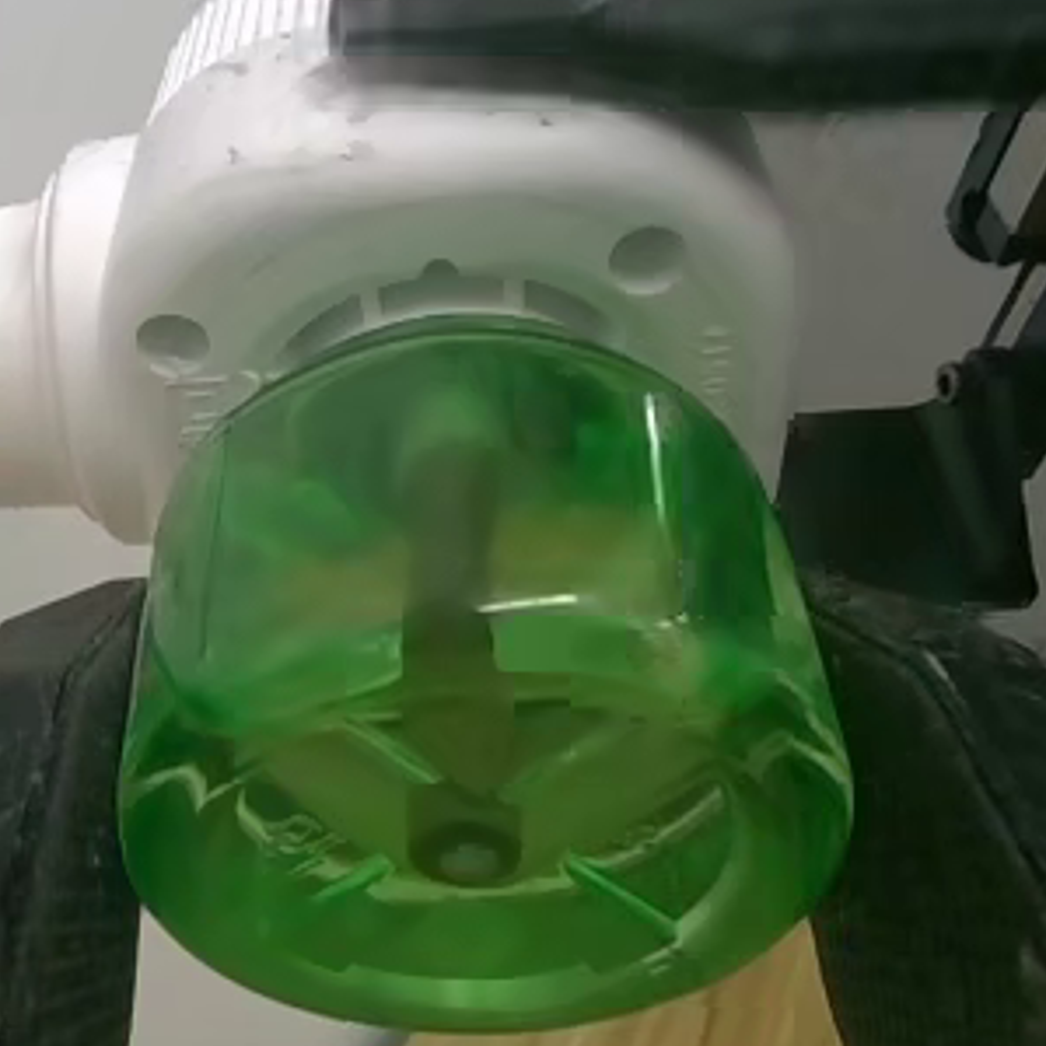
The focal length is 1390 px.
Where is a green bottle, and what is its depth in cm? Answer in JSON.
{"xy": [481, 757], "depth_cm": 7.6}
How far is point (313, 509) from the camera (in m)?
0.08
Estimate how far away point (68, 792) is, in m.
0.07
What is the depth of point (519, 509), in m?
0.08
